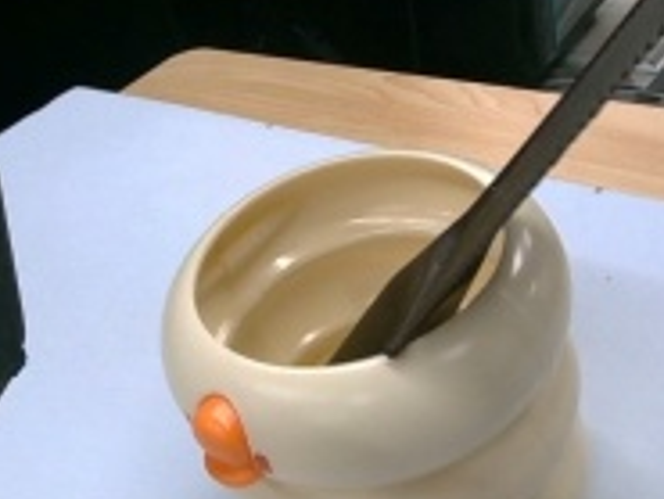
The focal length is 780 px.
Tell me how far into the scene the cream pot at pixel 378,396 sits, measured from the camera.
159 millimeters

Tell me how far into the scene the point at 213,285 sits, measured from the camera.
208 millimeters

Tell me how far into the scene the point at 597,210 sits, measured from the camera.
330 millimeters

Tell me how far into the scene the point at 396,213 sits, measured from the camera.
226 millimeters

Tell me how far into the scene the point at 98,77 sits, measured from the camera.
1336 millimeters

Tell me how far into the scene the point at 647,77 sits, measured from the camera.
1672 millimeters

